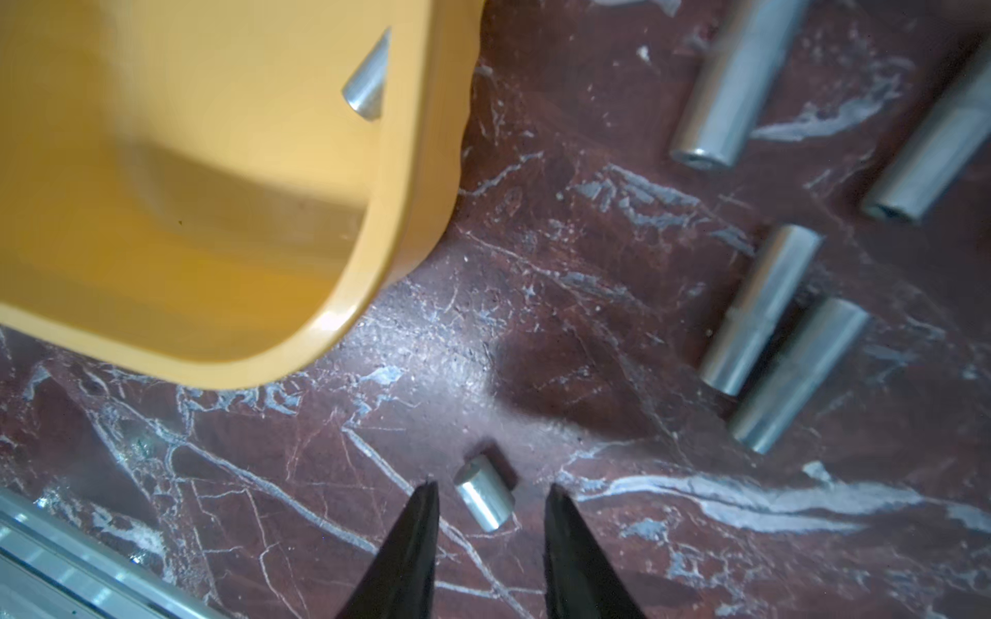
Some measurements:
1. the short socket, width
The real width of the short socket is roughly 0.6 inches.
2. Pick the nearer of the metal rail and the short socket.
Weighing the metal rail against the short socket for camera distance, the nearer is the short socket.
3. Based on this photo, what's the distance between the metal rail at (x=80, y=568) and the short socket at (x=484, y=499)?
In the real scene, the metal rail and the short socket are separated by 10.8 inches, point to point.
